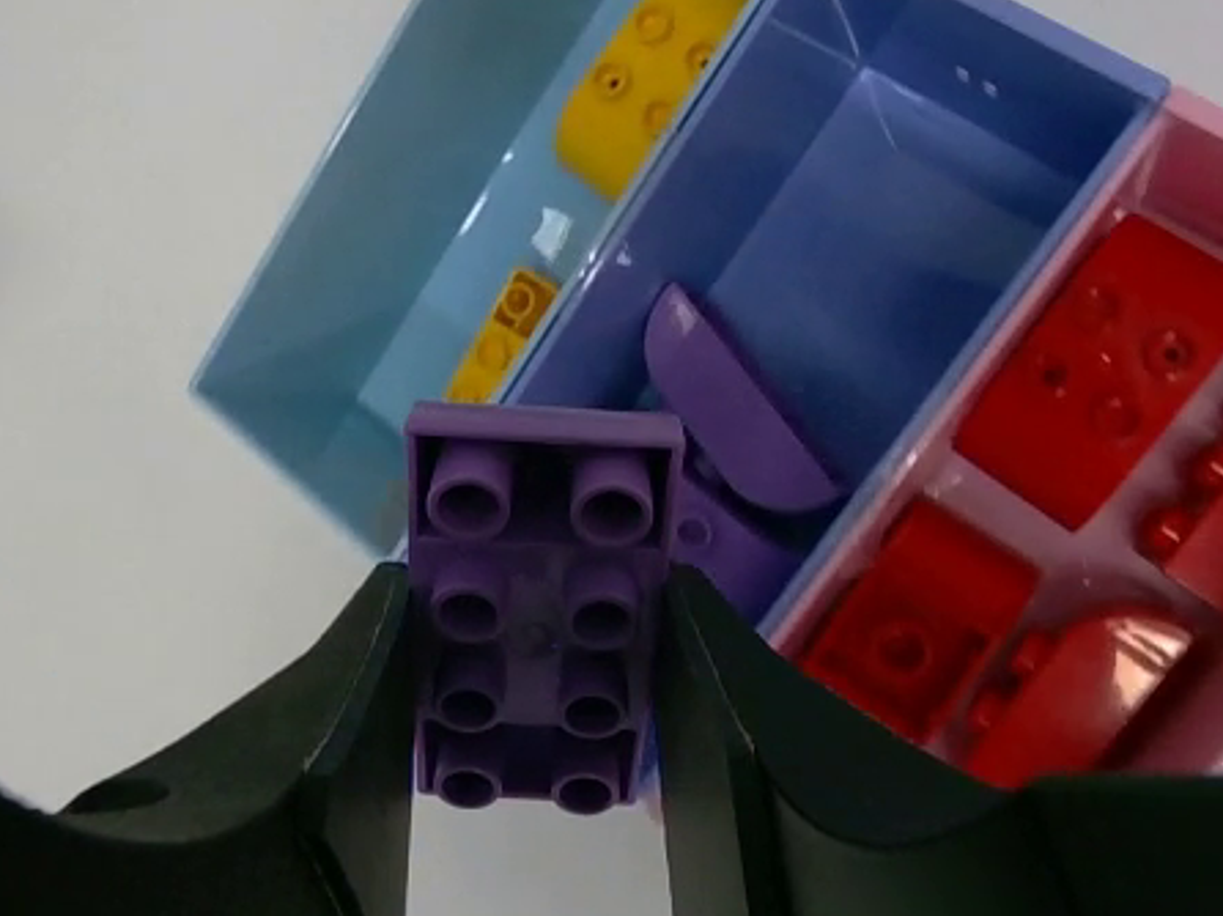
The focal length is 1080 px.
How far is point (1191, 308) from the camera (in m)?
0.212
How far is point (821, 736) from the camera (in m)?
0.086
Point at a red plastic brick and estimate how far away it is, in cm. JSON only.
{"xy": [1147, 316], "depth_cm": 21.4}
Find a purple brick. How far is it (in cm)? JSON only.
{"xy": [544, 508], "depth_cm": 12.7}
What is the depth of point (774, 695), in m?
0.096
